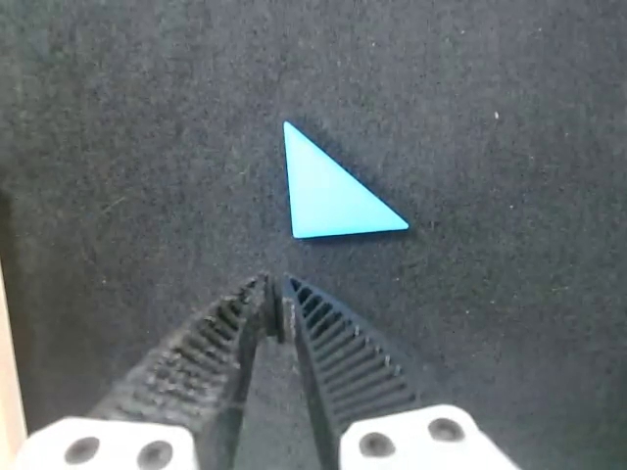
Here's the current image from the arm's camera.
- What depth would a depth sensor at the camera report for the spot at [304, 264] (inches)?
= 5.5
- How far into the scene is the spot at [262, 398], counting from the camera (inches)?
= 5.6
- Distance, the spot at [262, 398] to the spot at [389, 65] (inches)?
= 4.4
- Depth of the spot at [299, 209] from the viewer (inches)?
= 5.2
- I'd like the distance from the camera to the spot at [389, 65]. Report lengths in inches.
= 5.4
- At what distance from the camera does the spot at [116, 360] appear (inches)?
= 5.7
- Please tell me the depth of the spot at [245, 276] as seen from the camera. Report lengths in inches.
= 5.6
